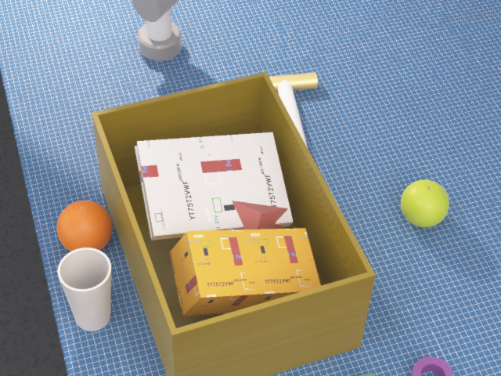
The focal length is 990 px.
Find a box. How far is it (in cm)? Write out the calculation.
Position in the image: (240, 268)
Edges: (175, 278), (310, 251)
Apparent size = sqrt((310 - 175)**2 + (278 - 251)**2) = 138 px
Actual size ~ 18.3 cm
Depth = focal length * actual size / apparent size = 990 * 18.3 / 138 = 131.3 cm
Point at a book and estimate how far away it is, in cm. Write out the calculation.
Position in the image: (208, 182)
Edges: (142, 191), (281, 176)
Apparent size = sqrt((281 - 142)**2 + (191 - 176)**2) = 140 px
Actual size ~ 20.0 cm
Depth = focal length * actual size / apparent size = 990 * 20.0 / 140 = 141.4 cm
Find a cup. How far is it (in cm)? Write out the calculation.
Position in the image: (86, 276)
Edges: (63, 289), (110, 289)
Apparent size = 110 - 63 = 47 px
Actual size ~ 6.1 cm
Depth = focal length * actual size / apparent size = 990 * 6.1 / 47 = 128.5 cm
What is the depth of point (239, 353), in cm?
123.5
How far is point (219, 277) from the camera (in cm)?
122.5
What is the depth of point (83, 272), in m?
1.324
